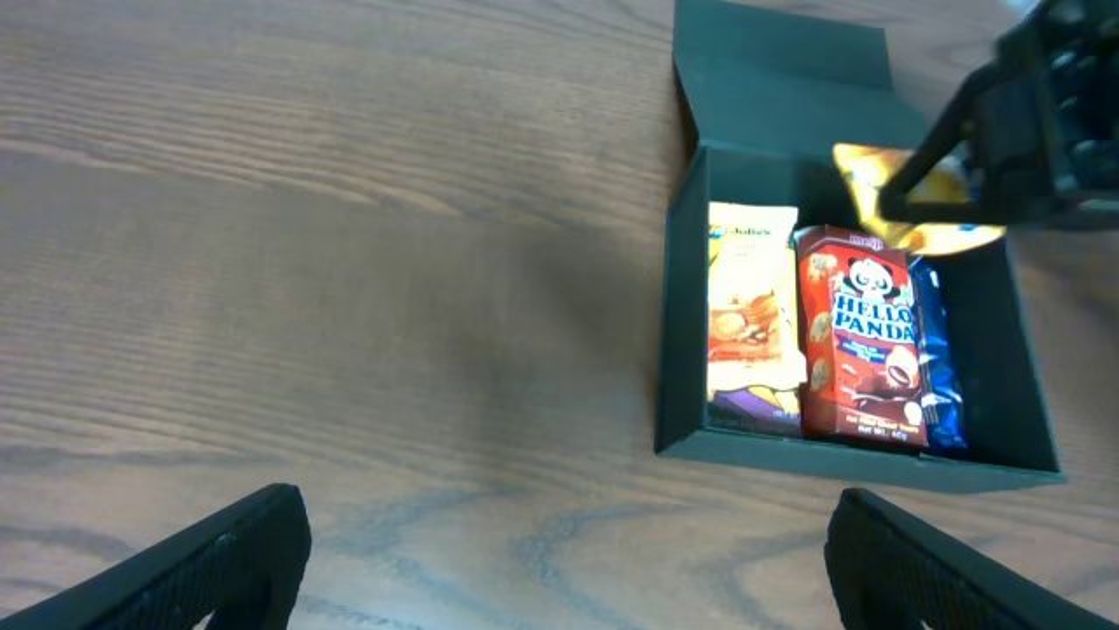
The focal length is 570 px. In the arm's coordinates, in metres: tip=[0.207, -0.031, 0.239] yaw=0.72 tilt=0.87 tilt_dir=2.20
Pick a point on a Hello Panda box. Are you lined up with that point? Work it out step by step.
Hello Panda box: at (864, 387)
Going straight down, the gripper lands at: (510, 549)
Gap right in the image ≈ 0.200 m
Gap up in the image ≈ 0.089 m
Image right, in the arm's axes = (cos(yaw), sin(yaw)) = (cos(0.72), sin(0.72)) = (0.752, 0.659)
Image up, in the arm's axes = (-sin(yaw), cos(yaw)) = (-0.659, 0.752)
Move = gap right × image right + gap up × image up = 0.200 × (0.752, 0.659) + 0.089 × (-0.659, 0.752) = (0.092, 0.199) m
Target = tip + move = (0.207, -0.031) + (0.092, 0.199) = (0.299, 0.168) m
Length of the move = √(0.092² + 0.199²) = 0.219 m
Lined up (within 0.02 m)? 0.219 ≥ 0.02, so no
